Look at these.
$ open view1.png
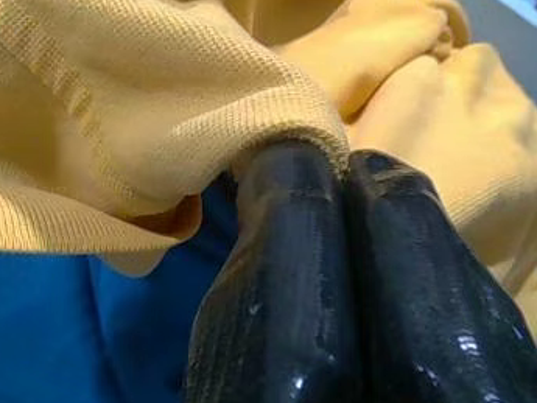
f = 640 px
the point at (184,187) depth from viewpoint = 4.3 inches
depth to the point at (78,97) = 4.6 inches
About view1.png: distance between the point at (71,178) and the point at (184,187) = 1.1 inches
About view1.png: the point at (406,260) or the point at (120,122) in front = The point at (406,260)
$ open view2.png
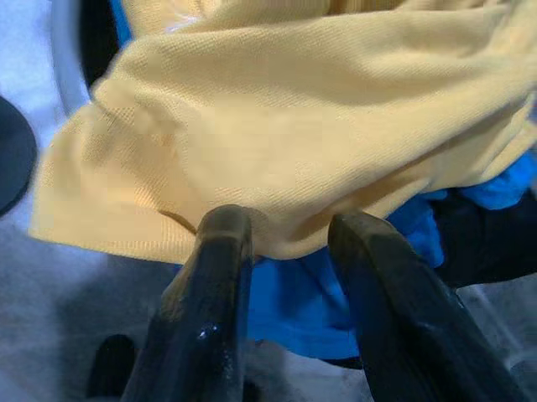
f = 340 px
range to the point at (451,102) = 4.7 inches
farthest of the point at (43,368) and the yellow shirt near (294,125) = The point at (43,368)
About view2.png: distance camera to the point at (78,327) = 24.4 inches
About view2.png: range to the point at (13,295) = 23.7 inches
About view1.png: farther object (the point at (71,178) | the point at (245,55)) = The point at (71,178)
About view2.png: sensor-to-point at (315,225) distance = 4.6 inches
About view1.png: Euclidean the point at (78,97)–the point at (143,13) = 0.8 inches
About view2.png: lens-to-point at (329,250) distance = 3.8 inches
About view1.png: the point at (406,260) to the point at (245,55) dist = 2.0 inches
